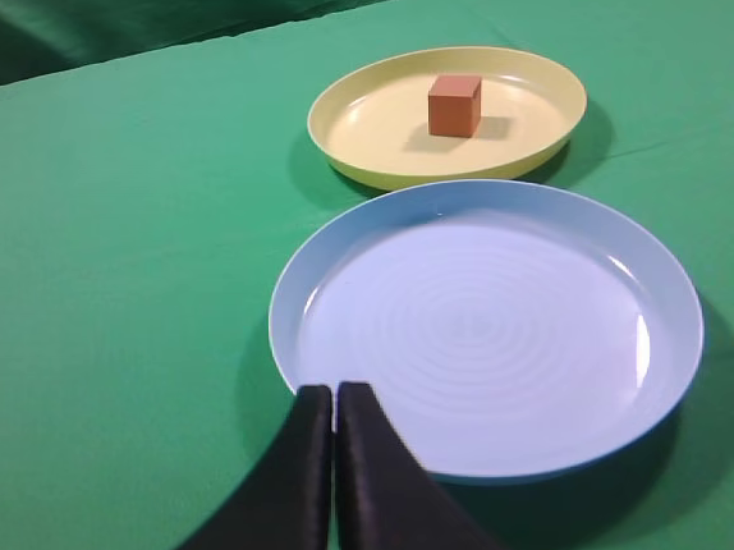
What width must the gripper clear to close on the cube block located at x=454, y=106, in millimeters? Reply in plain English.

The width across the cube block located at x=454, y=106 works out to 36 millimeters.

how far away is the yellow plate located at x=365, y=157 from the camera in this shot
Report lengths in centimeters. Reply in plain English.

The camera is separated from the yellow plate located at x=365, y=157 by 46.0 centimeters.

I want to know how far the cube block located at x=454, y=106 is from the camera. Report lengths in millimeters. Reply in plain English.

From the viewpoint of this photo, the cube block located at x=454, y=106 is 450 millimeters away.

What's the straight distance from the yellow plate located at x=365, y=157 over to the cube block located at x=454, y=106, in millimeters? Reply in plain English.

distance from the yellow plate located at x=365, y=157 to the cube block located at x=454, y=106 is roughly 73 millimeters

